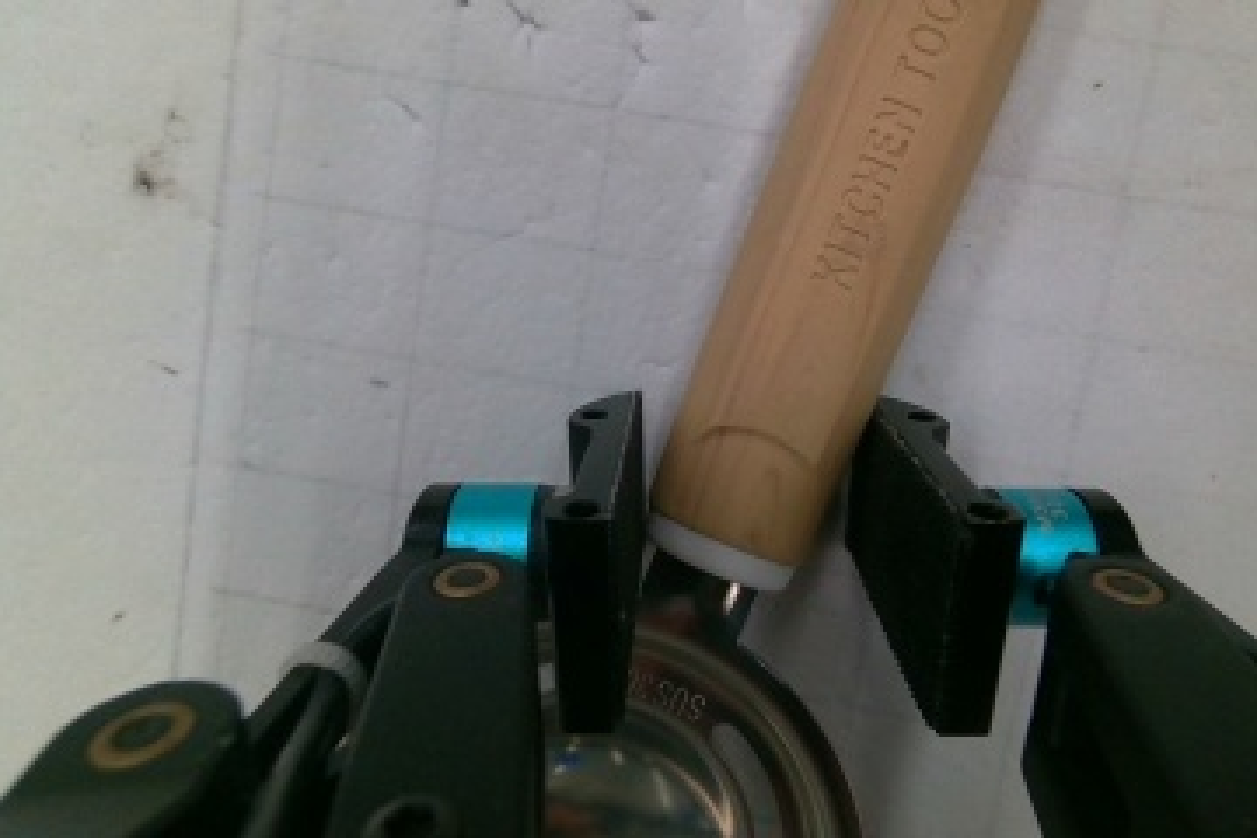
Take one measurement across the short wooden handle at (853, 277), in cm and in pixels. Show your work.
True size ≈ 2.1 cm
Opposite edges: (747, 234), (912, 301)
Size in pixels = √((912 - 747)² + (301 - 234)²) = 178 px
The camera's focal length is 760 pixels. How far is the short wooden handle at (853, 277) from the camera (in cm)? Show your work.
Depth = focal length · true size / size in pixels = 760 · 2.1 / 178 = 9.0 cm
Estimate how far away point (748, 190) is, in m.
0.10
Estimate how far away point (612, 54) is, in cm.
10.4
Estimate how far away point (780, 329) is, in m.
0.09
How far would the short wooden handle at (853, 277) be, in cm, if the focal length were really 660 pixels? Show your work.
Depth = focal length · true size / size in pixels = 660 · 2.1 / 178 = 7.8 cm
